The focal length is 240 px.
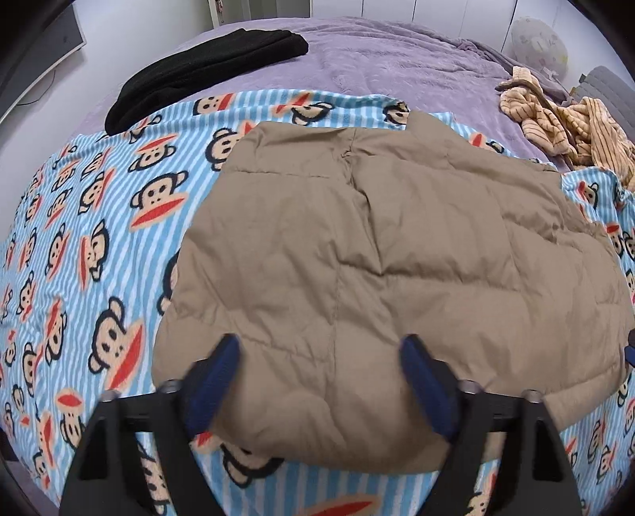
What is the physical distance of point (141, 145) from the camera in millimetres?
263

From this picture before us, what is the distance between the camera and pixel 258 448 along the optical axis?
106 mm

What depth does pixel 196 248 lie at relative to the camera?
0.158 m

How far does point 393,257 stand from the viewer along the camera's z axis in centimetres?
13.1

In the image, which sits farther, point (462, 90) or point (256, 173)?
point (462, 90)

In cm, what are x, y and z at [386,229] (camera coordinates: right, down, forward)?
(3.9, -2.4, 13.7)

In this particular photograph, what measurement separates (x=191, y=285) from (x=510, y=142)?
0.562 metres

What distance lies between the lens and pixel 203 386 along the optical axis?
7.4cm

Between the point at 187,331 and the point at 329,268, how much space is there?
0.323 ft

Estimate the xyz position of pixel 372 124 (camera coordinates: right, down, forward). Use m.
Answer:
(0.068, -0.187, 0.267)

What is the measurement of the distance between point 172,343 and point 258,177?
131 mm

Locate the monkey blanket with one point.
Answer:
(79, 246)

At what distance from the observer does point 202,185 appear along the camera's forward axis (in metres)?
0.227

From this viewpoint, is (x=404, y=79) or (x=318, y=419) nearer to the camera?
(x=318, y=419)

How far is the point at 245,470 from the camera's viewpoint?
0.417 feet

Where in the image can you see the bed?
(377,59)

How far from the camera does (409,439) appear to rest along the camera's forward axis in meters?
0.096

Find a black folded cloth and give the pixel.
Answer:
(206,67)

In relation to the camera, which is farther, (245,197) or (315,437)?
(245,197)

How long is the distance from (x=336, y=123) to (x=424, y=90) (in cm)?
28.4
